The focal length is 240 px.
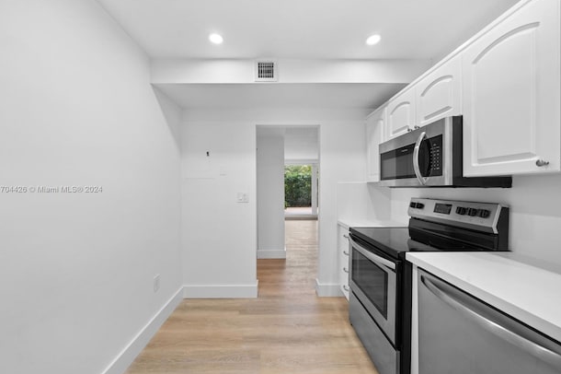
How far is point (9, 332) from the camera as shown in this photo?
3.11 ft

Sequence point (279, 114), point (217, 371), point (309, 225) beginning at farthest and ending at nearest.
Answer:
point (309, 225) → point (279, 114) → point (217, 371)

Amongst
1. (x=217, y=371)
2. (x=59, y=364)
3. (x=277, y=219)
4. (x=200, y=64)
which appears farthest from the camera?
(x=277, y=219)

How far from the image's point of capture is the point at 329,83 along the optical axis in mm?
2140

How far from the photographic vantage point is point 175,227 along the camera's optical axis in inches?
101

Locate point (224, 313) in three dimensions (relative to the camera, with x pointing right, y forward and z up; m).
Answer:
(-0.56, 2.39, -1.27)

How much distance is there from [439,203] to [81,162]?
237cm

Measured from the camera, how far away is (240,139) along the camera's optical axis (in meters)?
2.75

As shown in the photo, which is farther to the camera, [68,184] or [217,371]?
[217,371]

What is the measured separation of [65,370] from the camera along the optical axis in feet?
3.90

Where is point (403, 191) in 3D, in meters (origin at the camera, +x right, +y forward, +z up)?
(1.25, 2.46, -0.04)

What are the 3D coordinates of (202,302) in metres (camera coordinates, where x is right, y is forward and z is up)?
(-0.86, 2.63, -1.28)

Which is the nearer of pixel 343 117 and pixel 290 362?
pixel 290 362

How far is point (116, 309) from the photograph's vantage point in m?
1.59

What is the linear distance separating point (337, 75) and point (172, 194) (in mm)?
1992

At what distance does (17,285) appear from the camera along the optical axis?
975 millimetres

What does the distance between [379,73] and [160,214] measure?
2.36 metres

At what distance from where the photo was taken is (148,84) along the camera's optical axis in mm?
2063

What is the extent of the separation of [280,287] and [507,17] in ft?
9.73

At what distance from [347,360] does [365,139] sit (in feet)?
7.00

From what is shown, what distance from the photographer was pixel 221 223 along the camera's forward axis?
9.06ft

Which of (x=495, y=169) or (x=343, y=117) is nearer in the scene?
(x=495, y=169)

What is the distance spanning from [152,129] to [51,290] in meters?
1.37
